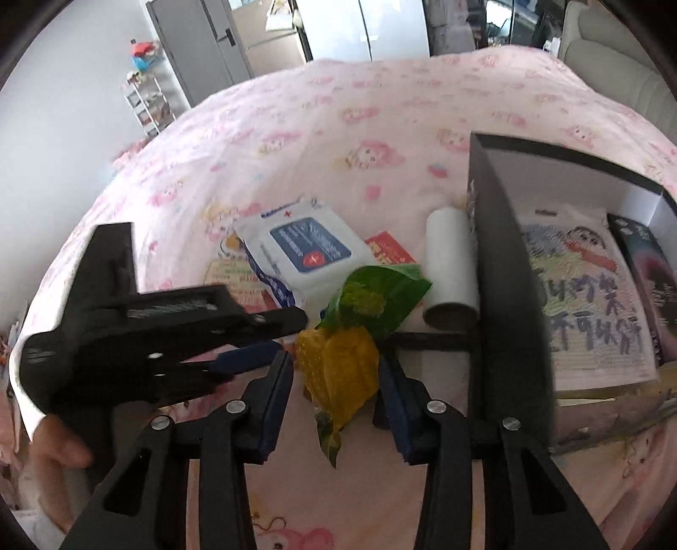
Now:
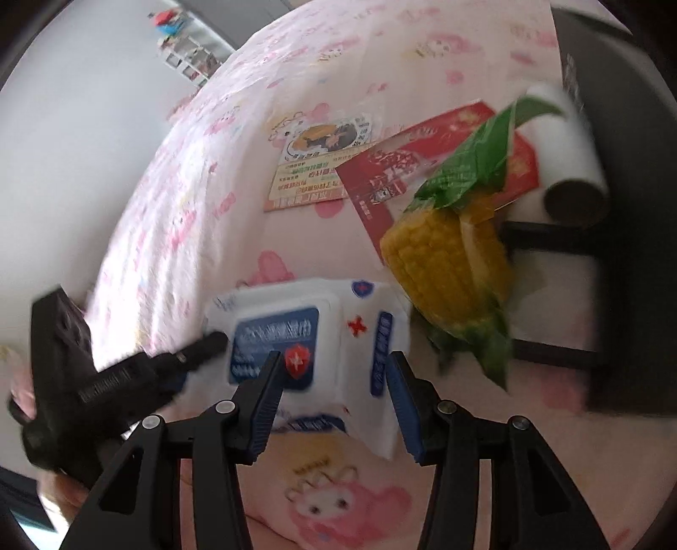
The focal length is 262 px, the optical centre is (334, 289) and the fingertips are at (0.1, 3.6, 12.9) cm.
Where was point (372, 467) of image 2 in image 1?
[296, 515]
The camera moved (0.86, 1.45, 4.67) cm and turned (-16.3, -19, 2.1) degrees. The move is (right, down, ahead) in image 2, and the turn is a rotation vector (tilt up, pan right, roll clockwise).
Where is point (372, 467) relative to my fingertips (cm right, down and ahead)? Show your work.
Same point in image 1: (296, 515)
Lens distortion: too large to triangulate
Depth ≈ 11.3 cm
Right of the camera ≈ 2.0 cm
Down from the camera ≈ 9.3 cm
Offset = (right, down, depth) - fingertips = (2.0, 9.3, 11.3) - (0.1, 3.6, 12.9) = (1.9, 5.7, -1.6) cm
Between the fingers? no
